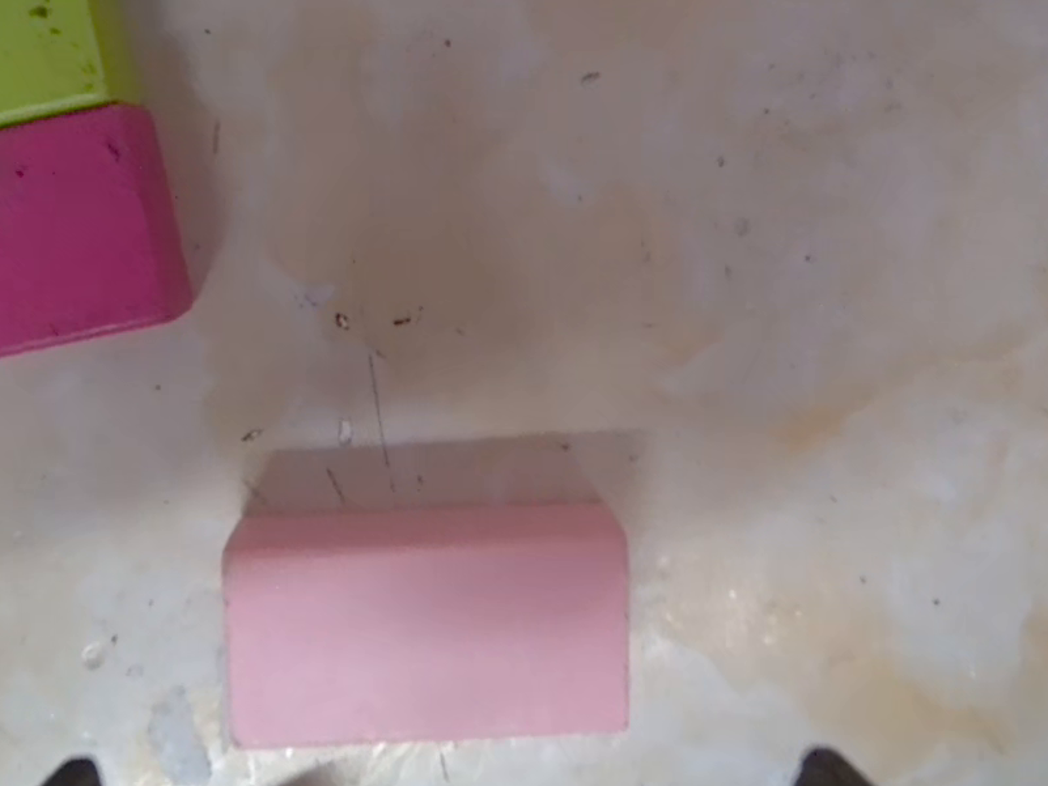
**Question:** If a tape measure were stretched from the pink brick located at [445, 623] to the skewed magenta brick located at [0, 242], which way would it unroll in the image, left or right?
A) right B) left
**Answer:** B

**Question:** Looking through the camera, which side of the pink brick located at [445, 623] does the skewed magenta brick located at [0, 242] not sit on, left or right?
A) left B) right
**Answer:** B

